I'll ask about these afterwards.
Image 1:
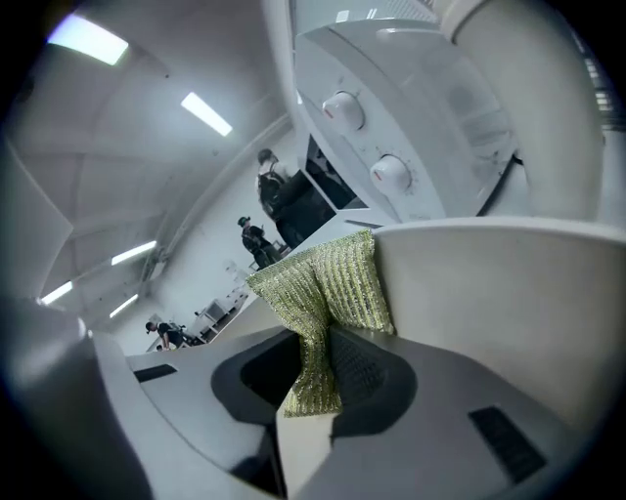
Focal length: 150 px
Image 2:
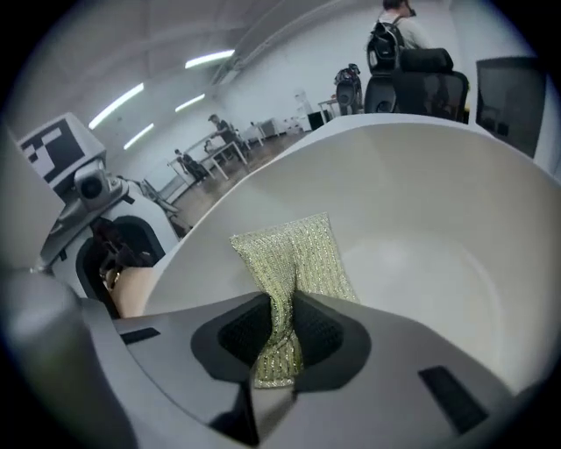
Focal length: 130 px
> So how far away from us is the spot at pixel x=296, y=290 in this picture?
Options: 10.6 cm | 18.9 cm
10.6 cm
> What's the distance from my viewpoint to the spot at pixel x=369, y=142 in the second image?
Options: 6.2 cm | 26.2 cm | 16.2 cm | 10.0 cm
10.0 cm
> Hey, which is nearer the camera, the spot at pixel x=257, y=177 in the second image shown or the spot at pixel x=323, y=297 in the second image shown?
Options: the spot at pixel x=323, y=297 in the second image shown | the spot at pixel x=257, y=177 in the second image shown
the spot at pixel x=323, y=297 in the second image shown
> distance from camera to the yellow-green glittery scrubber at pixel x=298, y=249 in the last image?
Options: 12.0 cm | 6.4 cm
12.0 cm
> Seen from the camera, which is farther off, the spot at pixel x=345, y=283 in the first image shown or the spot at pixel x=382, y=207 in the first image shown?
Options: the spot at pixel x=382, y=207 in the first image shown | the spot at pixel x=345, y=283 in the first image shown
the spot at pixel x=382, y=207 in the first image shown
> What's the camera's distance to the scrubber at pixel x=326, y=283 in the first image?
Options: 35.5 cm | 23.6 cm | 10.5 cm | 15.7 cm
10.5 cm
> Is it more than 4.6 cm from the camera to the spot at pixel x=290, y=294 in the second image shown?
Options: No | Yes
Yes
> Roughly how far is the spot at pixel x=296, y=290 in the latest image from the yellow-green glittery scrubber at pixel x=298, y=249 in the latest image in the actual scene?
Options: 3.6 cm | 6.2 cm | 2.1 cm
3.6 cm
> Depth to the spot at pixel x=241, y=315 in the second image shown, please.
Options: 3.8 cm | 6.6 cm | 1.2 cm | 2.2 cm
6.6 cm
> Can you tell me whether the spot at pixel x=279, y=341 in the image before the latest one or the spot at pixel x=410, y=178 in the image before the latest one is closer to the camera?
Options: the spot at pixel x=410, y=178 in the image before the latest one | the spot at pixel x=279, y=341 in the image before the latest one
the spot at pixel x=279, y=341 in the image before the latest one
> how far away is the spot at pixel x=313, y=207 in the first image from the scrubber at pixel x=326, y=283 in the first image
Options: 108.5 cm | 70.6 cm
108.5 cm
